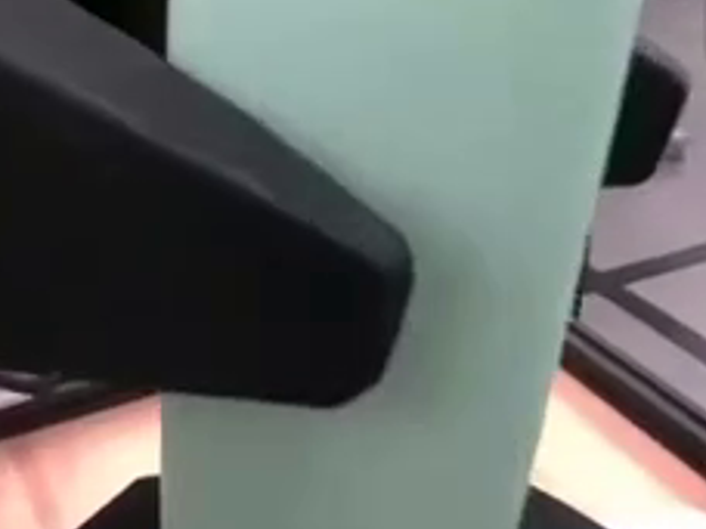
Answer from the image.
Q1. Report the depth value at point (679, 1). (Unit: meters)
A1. 4.275

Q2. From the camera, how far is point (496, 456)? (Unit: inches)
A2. 3.0

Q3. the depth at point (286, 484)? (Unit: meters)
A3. 0.078

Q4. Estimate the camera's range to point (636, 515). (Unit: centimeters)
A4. 48.4

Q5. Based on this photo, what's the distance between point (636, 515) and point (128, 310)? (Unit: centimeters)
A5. 45.9

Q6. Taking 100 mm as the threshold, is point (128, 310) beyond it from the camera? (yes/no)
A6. No.

